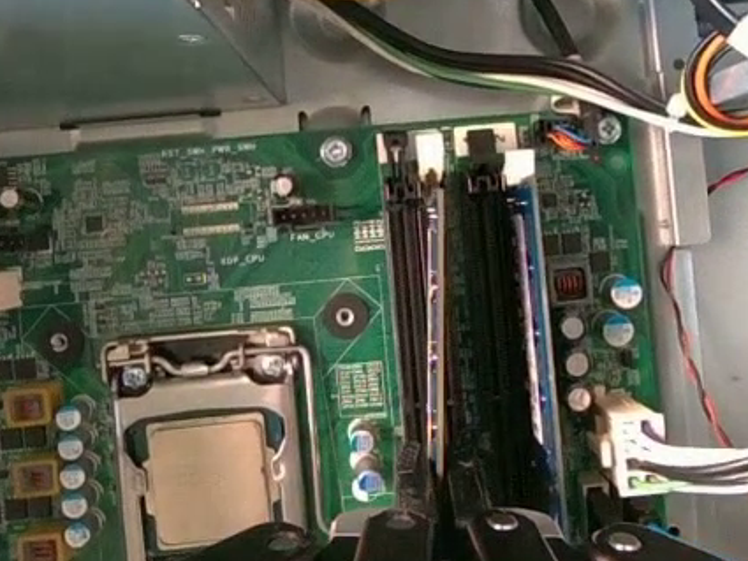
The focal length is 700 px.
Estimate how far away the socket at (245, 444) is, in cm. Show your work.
True size ≈ 5.1 cm
Endpoints: (116, 460), (317, 436)
Size in pixels = √((317 − 116)² + (460 − 436)²) = 202 px
Depth = focal length × true size / size in pixels = 700 × 5.1 / 202 = 17.7 cm
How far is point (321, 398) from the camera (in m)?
0.184
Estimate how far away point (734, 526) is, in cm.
19.6
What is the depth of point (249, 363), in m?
0.182
